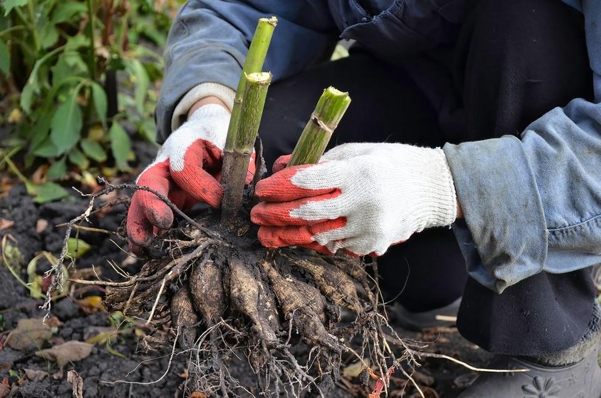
Operator: i need the depth for the white knit glove located at column 356, row 198
In millimeters, please.
Robot: 790
Operator: what is distance of the root located at column 184, row 318 to the camera
In millimeters, please.
Robot: 846
Operator: Give me the range from the camera to the glove cuff located at column 439, row 191. In millimeters, please.
Robot: 822
Operator: how far is the thick green stem located at column 243, row 144 from the glove cuff located at column 439, row 191 in real life
In millimeters, please.
Robot: 184
Operator: How far from the camera would you say the thick green stem located at column 243, row 144 is in millimeters?
Robot: 829
Operator: Guess how far the denim cuff located at column 498, row 211 is from the lens. In millimeters, please.
Robot: 810
Operator: More than 2000 mm between the camera and pixel column 538, row 258? True or false?
Robot: false
Operator: By how much does the camera's distance to pixel column 32, row 19 exceed its distance to pixel column 559, row 290 in millimeters?
Robot: 281
